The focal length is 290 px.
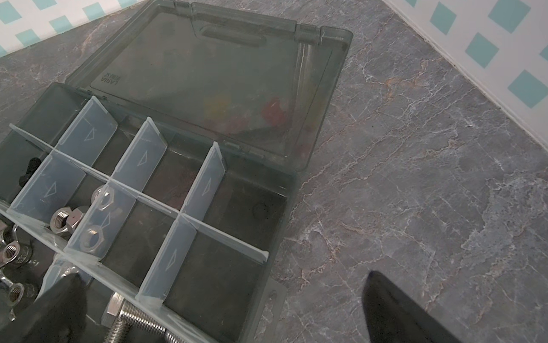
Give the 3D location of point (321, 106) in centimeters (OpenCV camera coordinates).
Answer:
(4.6, -6.5, 30.3)

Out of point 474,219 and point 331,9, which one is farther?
point 331,9

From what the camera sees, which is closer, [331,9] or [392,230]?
[392,230]

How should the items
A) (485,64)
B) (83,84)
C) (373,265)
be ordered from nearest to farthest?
(373,265), (83,84), (485,64)

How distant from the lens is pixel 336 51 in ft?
1.14

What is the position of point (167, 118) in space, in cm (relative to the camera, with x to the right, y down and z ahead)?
(-12.4, -5.8, 31.2)

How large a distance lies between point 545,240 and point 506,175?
0.05 m

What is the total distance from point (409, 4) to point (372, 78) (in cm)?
16.7

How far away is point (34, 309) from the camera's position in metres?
0.07

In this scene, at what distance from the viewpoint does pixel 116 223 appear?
0.845ft

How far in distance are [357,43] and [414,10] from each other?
0.417ft

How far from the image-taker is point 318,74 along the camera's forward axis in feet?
1.10

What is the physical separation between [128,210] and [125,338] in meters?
0.10

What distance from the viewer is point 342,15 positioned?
379 mm

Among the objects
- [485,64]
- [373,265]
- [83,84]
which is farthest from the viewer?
[485,64]

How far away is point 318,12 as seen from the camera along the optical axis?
38.2 centimetres

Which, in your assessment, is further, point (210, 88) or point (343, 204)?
point (210, 88)

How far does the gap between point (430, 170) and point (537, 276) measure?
9.5cm

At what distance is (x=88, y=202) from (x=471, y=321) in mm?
341

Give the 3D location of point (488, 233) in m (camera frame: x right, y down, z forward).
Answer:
(0.169, 0.044, 0.274)

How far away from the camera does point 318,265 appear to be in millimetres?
263

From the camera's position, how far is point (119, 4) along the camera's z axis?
1.424 feet

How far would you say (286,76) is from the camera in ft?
1.11
